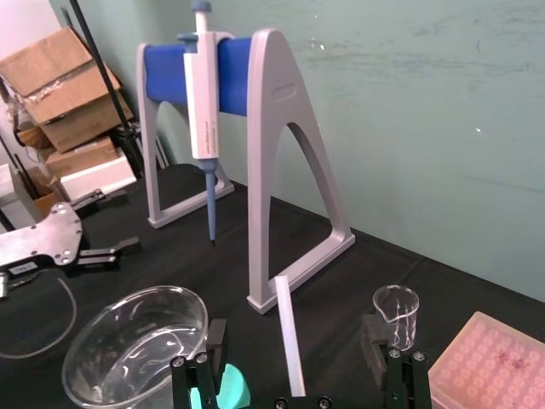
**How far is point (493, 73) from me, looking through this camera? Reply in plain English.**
The camera is 48.7 centimeters from point (493, 73).

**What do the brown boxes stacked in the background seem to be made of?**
Cardboard

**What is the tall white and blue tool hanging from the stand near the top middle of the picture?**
A pipette

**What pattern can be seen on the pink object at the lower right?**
It has a regular grid of small round shapes.

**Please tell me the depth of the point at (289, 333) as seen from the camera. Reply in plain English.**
Estimated at 16.4 centimeters.

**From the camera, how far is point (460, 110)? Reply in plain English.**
Looks like 54.5 centimeters.

